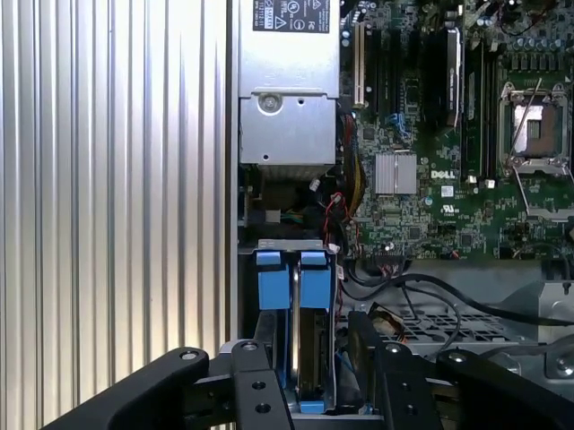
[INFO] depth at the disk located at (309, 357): 25.2 cm
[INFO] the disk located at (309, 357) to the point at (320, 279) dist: 5.9 cm
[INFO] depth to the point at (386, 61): 37.8 cm
